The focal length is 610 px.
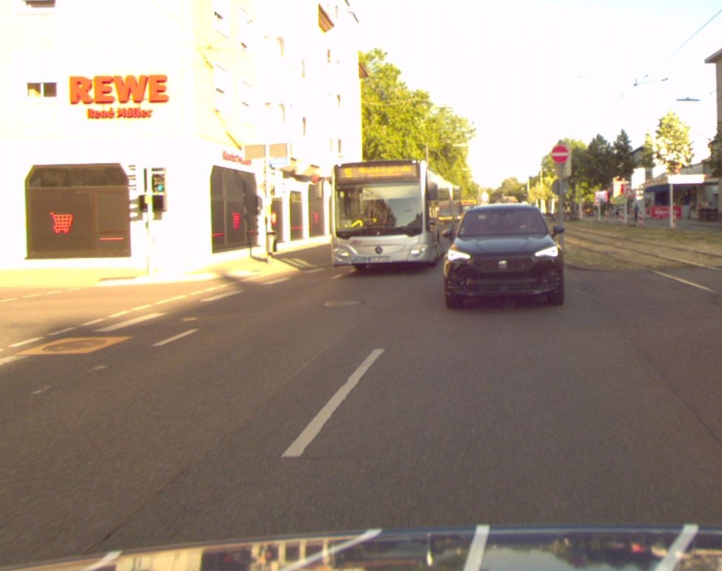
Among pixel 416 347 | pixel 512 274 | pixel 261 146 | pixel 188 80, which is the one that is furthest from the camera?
pixel 261 146

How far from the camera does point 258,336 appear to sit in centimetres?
918

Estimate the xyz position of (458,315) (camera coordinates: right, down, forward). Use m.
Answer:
(1.61, 0.45, 9.53)

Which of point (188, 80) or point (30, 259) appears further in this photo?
point (30, 259)

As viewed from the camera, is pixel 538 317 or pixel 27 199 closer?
pixel 538 317

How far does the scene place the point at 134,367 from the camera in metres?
7.88

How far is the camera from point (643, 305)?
944 cm

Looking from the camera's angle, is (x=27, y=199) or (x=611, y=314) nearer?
(x=611, y=314)

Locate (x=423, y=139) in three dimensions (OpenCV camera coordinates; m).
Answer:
(6.77, -14.85, 61.27)

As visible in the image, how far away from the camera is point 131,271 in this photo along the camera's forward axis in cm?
2044

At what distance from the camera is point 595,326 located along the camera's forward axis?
8.11 metres

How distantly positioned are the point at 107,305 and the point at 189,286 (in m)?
3.29

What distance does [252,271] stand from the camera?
781 inches

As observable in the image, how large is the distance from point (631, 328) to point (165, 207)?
52.1ft

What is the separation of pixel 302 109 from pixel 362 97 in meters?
23.4

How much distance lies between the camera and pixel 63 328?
10927mm

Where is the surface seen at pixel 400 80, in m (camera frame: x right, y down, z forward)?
(4.49, -21.16, 62.07)

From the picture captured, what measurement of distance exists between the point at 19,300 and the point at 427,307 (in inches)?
386

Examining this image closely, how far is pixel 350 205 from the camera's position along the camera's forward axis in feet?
57.6

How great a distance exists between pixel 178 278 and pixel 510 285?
1243 centimetres

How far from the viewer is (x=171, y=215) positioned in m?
20.5

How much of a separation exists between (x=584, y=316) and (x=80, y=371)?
646cm

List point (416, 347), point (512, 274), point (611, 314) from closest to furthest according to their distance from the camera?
1. point (416, 347)
2. point (611, 314)
3. point (512, 274)
